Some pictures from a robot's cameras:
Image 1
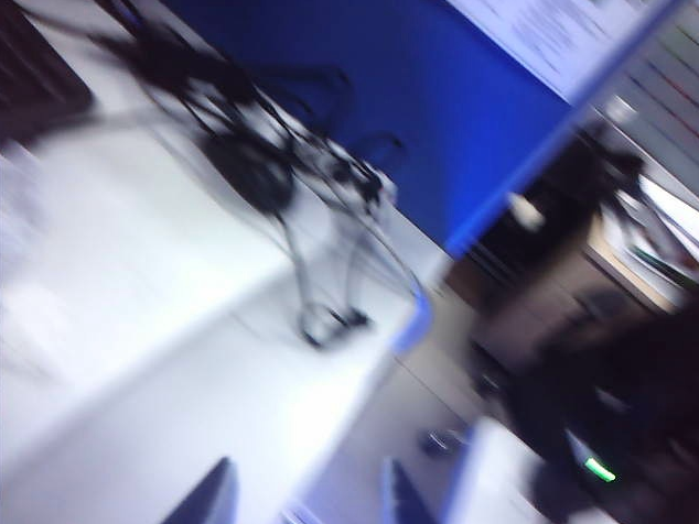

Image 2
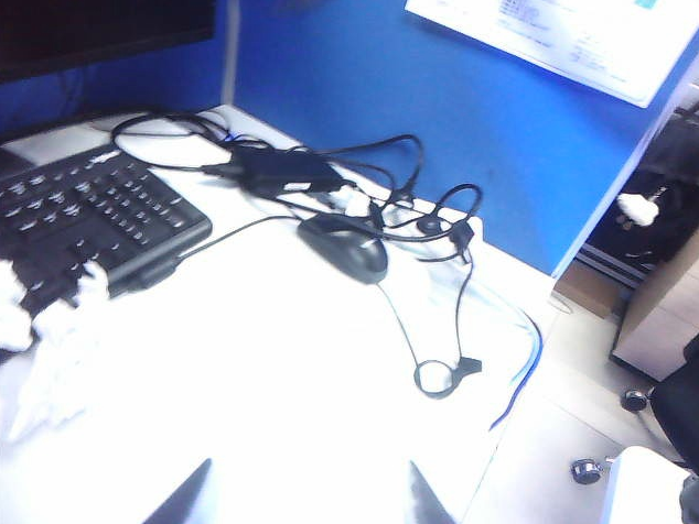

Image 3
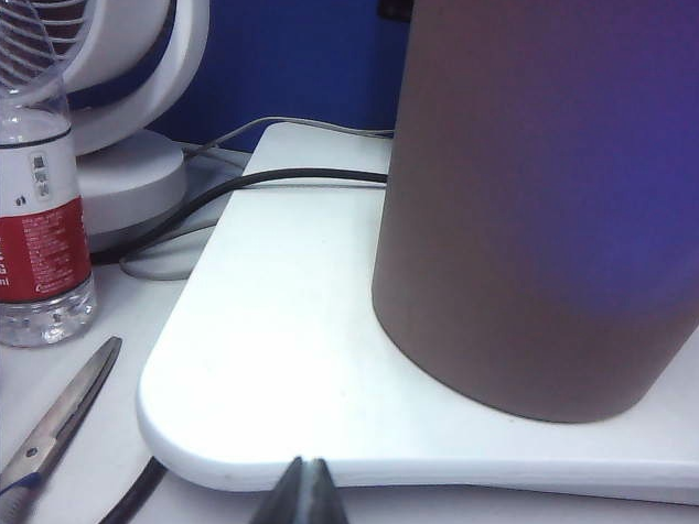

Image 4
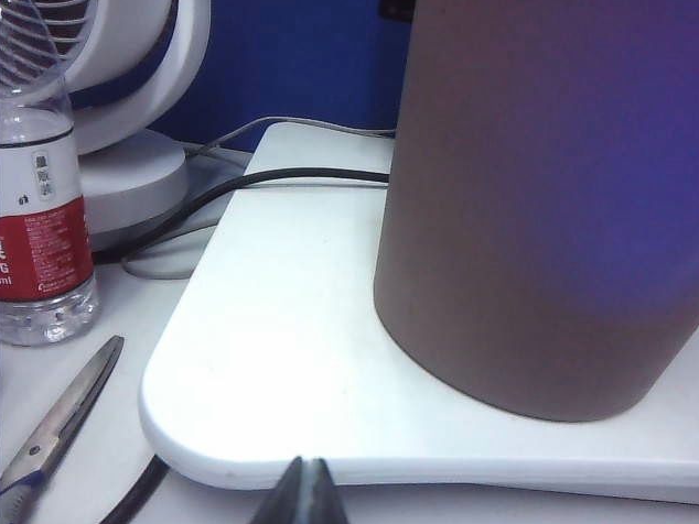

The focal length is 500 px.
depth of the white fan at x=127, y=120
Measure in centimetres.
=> ~39.2 cm
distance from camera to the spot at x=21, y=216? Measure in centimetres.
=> ~26.9 cm
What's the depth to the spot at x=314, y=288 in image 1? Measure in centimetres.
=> ~51.6 cm
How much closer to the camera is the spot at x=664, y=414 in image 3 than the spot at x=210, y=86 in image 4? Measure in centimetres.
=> 33.0 cm
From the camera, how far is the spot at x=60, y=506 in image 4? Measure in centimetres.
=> ~22.9 cm
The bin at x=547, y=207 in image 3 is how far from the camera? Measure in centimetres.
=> ~18.3 cm
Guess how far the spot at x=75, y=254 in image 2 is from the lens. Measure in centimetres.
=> ~42.2 cm
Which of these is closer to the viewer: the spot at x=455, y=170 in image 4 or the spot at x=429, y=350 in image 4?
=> The spot at x=455, y=170 in image 4
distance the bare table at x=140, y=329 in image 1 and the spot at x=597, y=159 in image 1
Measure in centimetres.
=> ~172.3 cm
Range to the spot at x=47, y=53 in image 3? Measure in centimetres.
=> ~26.9 cm
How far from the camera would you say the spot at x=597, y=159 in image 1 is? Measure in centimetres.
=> ~169.9 cm
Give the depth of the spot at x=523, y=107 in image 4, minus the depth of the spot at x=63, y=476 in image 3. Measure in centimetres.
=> -6.9 cm
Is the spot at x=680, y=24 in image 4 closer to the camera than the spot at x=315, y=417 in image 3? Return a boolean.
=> True
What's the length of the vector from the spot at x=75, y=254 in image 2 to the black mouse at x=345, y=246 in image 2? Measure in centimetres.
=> ~23.6 cm
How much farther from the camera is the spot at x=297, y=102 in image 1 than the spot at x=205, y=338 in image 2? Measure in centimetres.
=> 29.3 cm
